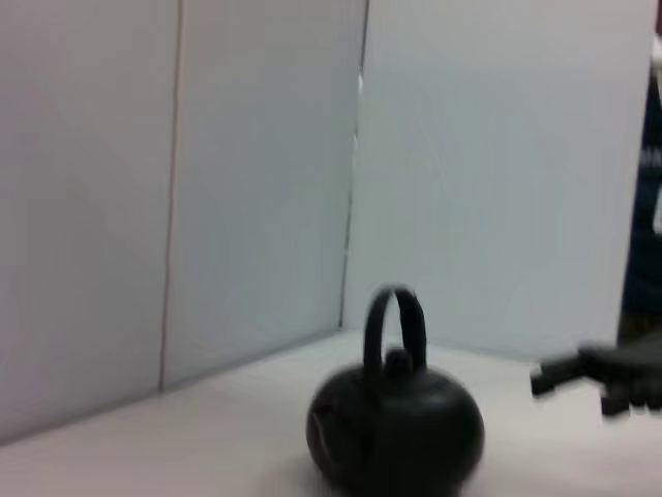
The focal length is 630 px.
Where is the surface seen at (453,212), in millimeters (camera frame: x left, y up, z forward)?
(-190, 56, 925)

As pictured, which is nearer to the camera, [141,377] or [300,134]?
[141,377]

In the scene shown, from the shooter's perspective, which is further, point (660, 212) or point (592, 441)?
point (660, 212)

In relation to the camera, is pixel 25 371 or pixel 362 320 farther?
pixel 362 320

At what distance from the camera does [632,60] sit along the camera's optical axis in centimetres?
80.8

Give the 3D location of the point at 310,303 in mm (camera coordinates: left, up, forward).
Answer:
(19, -78, 923)

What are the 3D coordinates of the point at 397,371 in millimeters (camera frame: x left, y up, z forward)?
(-55, -89, 467)

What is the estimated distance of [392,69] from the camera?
95.2cm

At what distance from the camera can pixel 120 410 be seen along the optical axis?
618 millimetres

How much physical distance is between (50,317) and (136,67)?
0.777 feet

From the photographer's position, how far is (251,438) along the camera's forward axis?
565mm

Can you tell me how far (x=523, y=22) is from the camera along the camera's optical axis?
2.831 feet

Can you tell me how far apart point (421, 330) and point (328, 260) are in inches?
17.84

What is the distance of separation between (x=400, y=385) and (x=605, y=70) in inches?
22.97

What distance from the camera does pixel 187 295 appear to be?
2.251 feet

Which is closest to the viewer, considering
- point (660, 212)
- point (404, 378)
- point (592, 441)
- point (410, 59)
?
point (404, 378)

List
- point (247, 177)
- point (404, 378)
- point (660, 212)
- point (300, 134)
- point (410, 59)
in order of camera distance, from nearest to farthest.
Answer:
point (404, 378)
point (247, 177)
point (300, 134)
point (410, 59)
point (660, 212)

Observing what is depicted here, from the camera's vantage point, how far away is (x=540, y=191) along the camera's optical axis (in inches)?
34.12

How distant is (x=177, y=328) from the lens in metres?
0.681

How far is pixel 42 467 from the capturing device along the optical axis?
0.488 meters

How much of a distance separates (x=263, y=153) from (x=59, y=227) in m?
0.294

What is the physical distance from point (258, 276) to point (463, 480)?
41.5 cm

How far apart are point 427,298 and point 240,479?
53.2cm
